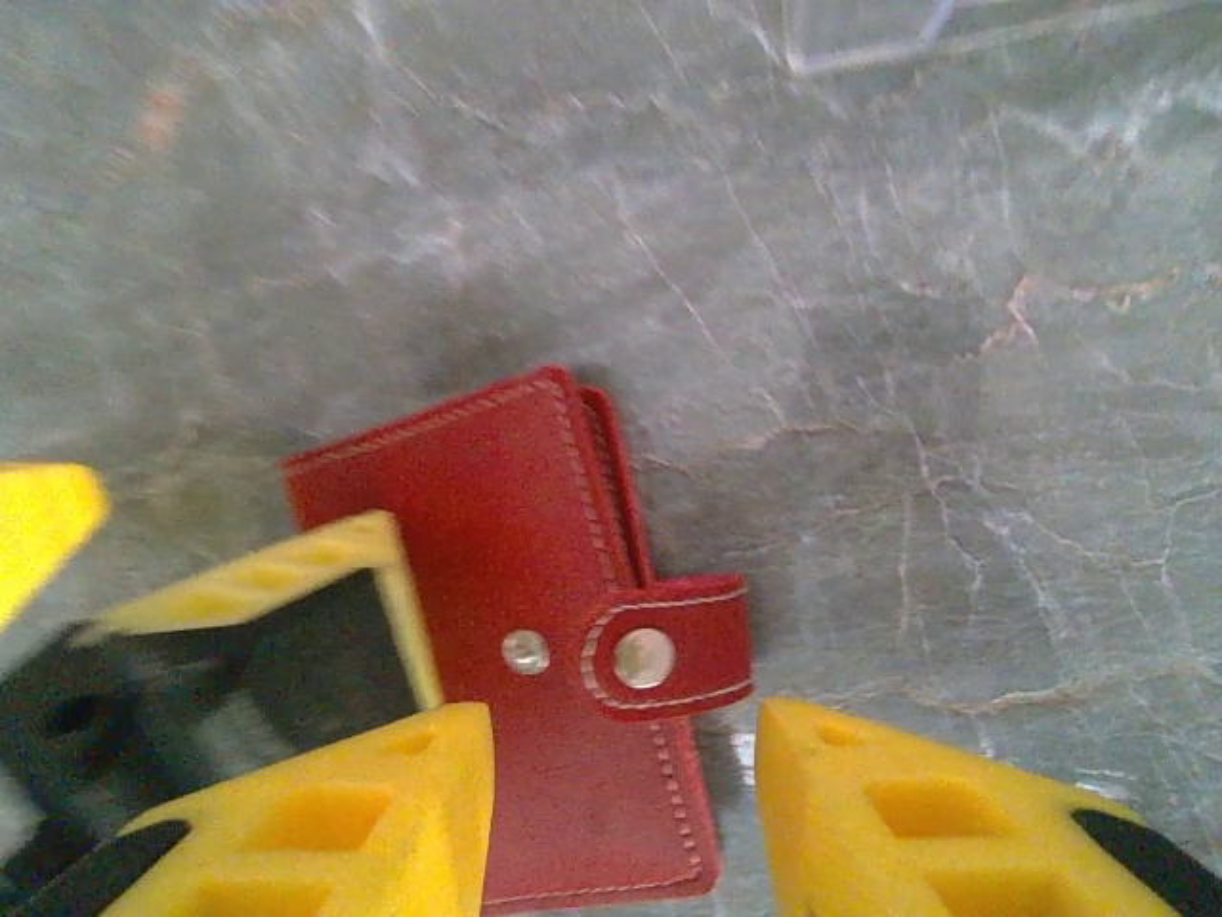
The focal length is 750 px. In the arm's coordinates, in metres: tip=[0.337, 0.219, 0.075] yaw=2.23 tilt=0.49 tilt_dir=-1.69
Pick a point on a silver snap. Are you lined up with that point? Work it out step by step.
Silver snap: at (642, 650)
Going straight down, the gripper lands at: (691, 644)
Offset right in the picture ≈ -0.008 m
Offset up in the picture ≈ 0.000 m
Picture right, in the arm's axes = (cos(yaw), sin(yaw)) = (cos(2.23), sin(2.23)) = (-0.612, 0.790)
Picture up, in the arm's axes = (-sin(yaw), cos(yaw)) = (-0.790, -0.612)
Move = offset right × picture right + offset up × picture up = -0.008 × (-0.612, 0.790) + 0.000 × (-0.790, -0.612) = (0.005, -0.006) m
New position = tip + move = (0.337, 0.219) + (0.005, -0.006) = (0.342, 0.213) m
Length of the move = √(0.005² + (-0.006)²) = 0.008 m
Lined up (within 0.02 m)? 0.008 < 0.02, so yes
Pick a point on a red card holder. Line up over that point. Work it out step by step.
Red card holder: at (506, 482)
Going straight down, the gripper lands at: (691, 644)
Offset right in the picture ≈ -0.040 m
Offset up in the picture ≈ 0.023 m
Picture right, in the arm's axes = (cos(yaw), sin(yaw)) = (cos(2.23), sin(2.23)) = (-0.612, 0.790)
Picture up, in the arm's axes = (-sin(yaw), cos(yaw)) = (-0.790, -0.612)
Move = offset right × picture right + offset up × picture up = -0.040 × (-0.612, 0.790) + 0.023 × (-0.790, -0.612) = (0.006, -0.046) m
New position = tip + move = (0.337, 0.219) + (0.006, -0.046) = (0.343, 0.173) m
Length of the move = √(0.006² + (-0.046)²) = 0.046 m
Lined up already (within 0.02 m)? 0.046 ≥ 0.02, so no
